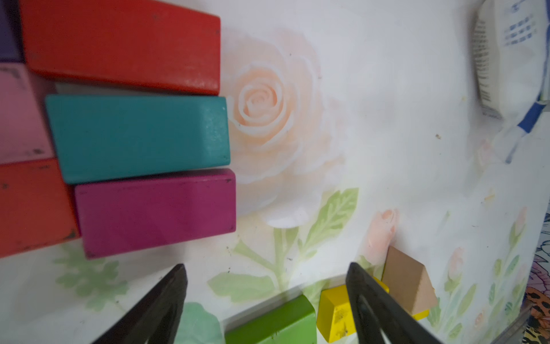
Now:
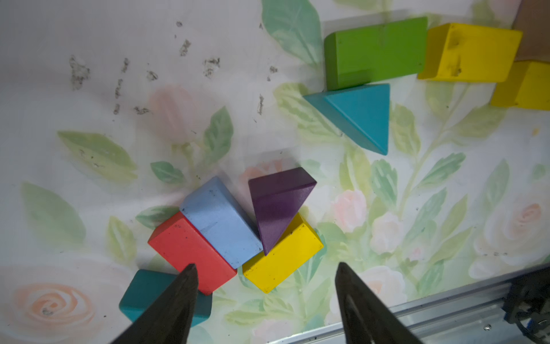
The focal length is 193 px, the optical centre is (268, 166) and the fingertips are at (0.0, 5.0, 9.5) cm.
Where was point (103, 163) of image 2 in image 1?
out of view
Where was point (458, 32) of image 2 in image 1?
[341, 310]
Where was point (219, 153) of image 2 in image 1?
out of view
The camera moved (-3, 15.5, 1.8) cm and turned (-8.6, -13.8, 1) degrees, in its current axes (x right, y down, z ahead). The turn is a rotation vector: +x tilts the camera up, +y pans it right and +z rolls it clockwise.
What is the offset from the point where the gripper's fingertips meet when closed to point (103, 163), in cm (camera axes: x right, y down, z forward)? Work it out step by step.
Match in image 1: out of view, so can't triangulate
Depth by eye ≈ 12.0 cm
Right of the camera = (x - centre x) · depth / focal length = (103 - 268) · 12.0 / 193 = -10.3 cm
Down from the camera = (y - centre y) · depth / focal length = (163 - 166) · 12.0 / 193 = -0.2 cm
From the fingertips = (right, down, depth) - fingertips = (-10.3, -0.2, 12.0) - (0.0, 5.0, 9.5) = (-10.3, -5.2, 2.5) cm
Between the fingers? no
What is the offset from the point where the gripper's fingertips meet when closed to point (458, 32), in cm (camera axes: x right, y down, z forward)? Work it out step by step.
Match in image 1: (341, 310)
Lens distortion: small
Corrected for the turn = (341, 310) rotated by (8.6, 13.8, -1) degrees = (392, 282)
Parallax in y = 282 - 32 = 250 px
Pixels from centre = 282 - 166 = 116 px
Depth = (focal length · move down - pixels from centre · move ahead) / parallax = (193 · 15.5 - 116 · 1.8) / 250 = (2991.5 - 208.8) / 250 = 2782.7 / 250 = 11.1 cm
Right of the camera ≈ 11.0 cm
Down from the camera ≈ -7.2 cm
From the fingertips = (right, down, depth) - fingertips = (11.0, -7.2, 11.1) - (0.0, 5.0, 9.5) = (11.0, -12.2, 1.6) cm
Between the fingers? no
